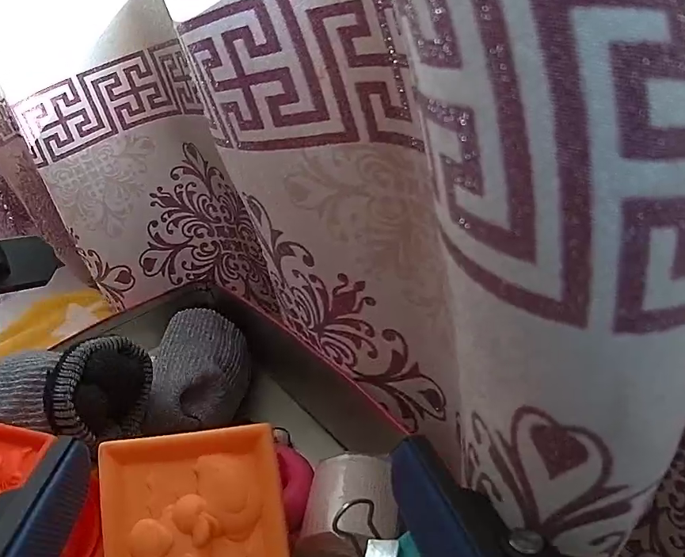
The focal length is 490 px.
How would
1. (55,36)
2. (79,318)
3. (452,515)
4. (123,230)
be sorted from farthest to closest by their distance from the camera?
(79,318), (123,230), (55,36), (452,515)

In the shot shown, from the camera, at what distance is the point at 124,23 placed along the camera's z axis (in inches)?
10.14

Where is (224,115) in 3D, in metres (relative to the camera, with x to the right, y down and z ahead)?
(-0.038, -0.056, 0.155)

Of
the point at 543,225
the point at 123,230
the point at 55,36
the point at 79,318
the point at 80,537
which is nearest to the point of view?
the point at 543,225

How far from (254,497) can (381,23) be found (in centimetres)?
13.1

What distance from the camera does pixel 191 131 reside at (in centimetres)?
28.7

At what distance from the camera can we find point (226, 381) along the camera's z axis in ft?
0.79

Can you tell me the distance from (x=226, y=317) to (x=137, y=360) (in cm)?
11.1

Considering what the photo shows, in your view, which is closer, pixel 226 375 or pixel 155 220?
pixel 226 375

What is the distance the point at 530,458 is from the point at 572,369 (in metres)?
0.02

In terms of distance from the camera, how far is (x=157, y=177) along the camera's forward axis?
31.3cm

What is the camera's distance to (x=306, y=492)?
0.579 ft

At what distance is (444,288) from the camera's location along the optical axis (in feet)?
0.46

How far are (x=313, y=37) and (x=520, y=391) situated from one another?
0.10m

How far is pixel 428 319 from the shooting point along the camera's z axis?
0.511ft

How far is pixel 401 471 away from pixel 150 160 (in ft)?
0.91

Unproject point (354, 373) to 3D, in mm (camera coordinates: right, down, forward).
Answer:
(5, 38, 193)

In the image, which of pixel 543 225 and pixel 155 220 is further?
pixel 155 220

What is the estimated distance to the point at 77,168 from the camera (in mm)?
274

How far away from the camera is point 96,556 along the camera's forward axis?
0.14m

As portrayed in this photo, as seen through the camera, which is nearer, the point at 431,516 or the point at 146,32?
the point at 431,516

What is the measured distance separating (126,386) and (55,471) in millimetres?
111

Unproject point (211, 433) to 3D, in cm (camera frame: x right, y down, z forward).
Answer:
(-3.7, 4.5, 13.3)
